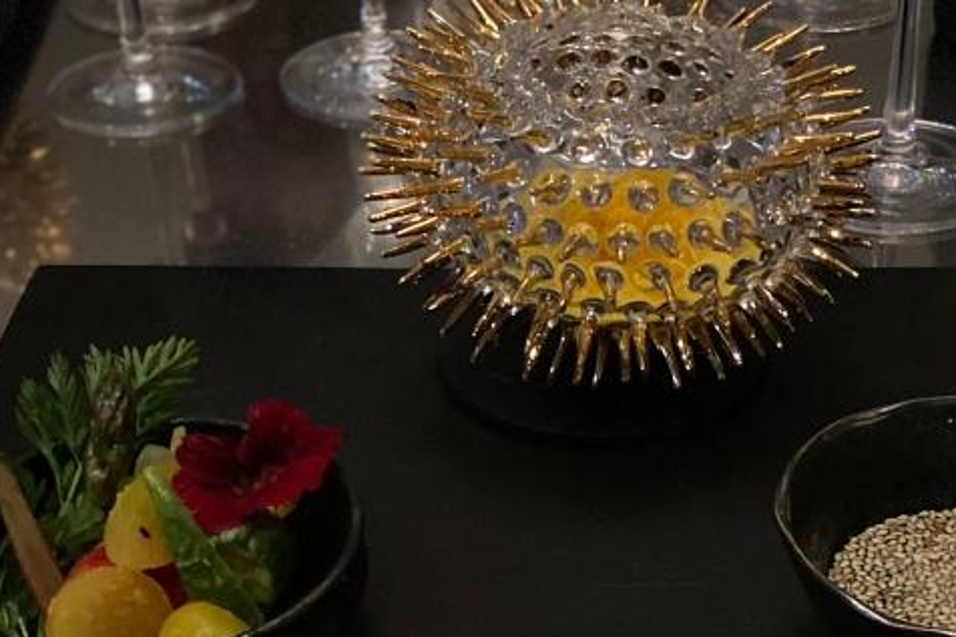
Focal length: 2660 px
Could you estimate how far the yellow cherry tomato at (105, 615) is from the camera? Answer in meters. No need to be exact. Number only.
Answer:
0.56
